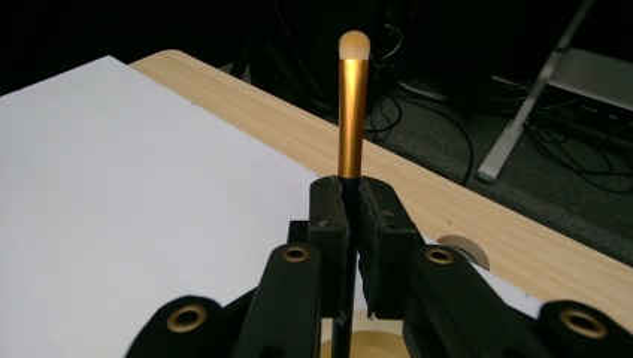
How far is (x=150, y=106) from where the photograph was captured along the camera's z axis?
39.1cm

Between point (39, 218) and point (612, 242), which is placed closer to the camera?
point (39, 218)

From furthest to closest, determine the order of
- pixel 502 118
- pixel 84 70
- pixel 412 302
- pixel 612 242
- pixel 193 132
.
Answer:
pixel 502 118 → pixel 612 242 → pixel 84 70 → pixel 193 132 → pixel 412 302

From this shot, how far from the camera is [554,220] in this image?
110.2cm

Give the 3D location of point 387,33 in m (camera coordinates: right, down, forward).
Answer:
(0.308, -0.625, 1.376)

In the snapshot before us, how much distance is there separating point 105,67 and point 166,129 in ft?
0.62

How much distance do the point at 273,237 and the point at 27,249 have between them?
0.662 ft

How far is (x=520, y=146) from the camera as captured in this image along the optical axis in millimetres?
1335

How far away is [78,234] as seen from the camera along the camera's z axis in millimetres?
271

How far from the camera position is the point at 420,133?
1393mm

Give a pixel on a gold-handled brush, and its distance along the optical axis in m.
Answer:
(353, 112), 0.092 m

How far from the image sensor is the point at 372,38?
1286 mm

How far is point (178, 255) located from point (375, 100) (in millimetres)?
1382

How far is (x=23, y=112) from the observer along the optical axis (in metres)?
0.39

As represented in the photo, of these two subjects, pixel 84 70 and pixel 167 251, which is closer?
pixel 167 251

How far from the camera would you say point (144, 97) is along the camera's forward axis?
0.40m

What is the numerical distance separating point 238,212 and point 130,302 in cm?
10.3

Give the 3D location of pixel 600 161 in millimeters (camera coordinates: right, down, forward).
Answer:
(1135, -72, 1276)
